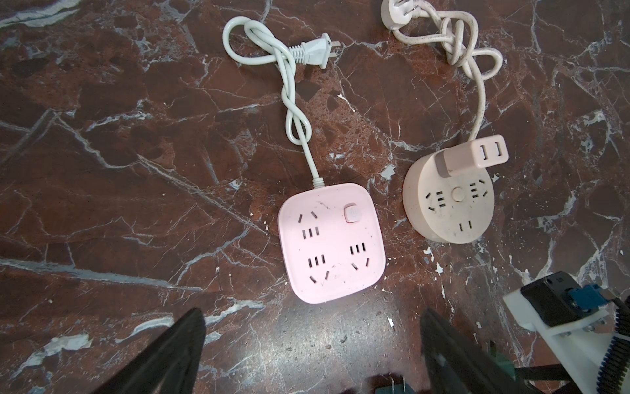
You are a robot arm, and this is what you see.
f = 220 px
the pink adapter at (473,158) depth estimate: 8 inches
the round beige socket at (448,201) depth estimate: 10 inches
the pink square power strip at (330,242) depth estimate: 8 inches
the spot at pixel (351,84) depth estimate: 10 inches
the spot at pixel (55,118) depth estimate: 8 inches
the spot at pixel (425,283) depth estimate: 10 inches
